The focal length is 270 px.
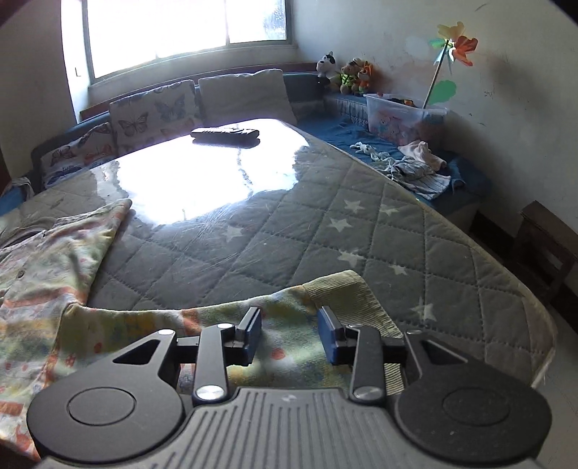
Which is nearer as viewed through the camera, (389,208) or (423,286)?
(423,286)

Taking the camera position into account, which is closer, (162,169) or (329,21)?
(162,169)

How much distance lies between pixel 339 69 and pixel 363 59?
30.4cm

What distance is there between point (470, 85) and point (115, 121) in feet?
6.819

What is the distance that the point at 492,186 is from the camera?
103.6 cm

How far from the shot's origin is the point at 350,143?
1.295m

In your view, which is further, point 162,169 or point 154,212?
point 162,169

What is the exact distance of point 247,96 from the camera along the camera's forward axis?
1582 millimetres

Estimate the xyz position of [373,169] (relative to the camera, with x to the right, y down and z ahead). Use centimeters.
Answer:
(11.8, -11.4, 35.2)

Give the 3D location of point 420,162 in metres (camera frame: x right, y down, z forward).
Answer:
(0.561, -0.375, 1.009)

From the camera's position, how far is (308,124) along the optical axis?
165.0 cm

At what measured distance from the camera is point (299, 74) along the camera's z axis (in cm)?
172.0

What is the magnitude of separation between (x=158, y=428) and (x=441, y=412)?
5.9 cm

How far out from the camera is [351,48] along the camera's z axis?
1567 millimetres

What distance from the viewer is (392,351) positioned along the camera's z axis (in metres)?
0.084

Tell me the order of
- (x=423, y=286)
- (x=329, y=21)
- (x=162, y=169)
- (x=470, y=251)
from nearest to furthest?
(x=423, y=286) < (x=470, y=251) < (x=162, y=169) < (x=329, y=21)

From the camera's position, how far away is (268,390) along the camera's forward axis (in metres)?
0.056

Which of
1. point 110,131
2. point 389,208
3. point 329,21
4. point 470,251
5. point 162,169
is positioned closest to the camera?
point 470,251

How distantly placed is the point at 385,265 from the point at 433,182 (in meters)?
0.933

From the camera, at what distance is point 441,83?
3.026ft

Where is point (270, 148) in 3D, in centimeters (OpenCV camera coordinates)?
(-3.2, -17.3, 43.3)

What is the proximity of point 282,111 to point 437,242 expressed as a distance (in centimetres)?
174.3

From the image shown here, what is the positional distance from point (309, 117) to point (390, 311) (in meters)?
1.909
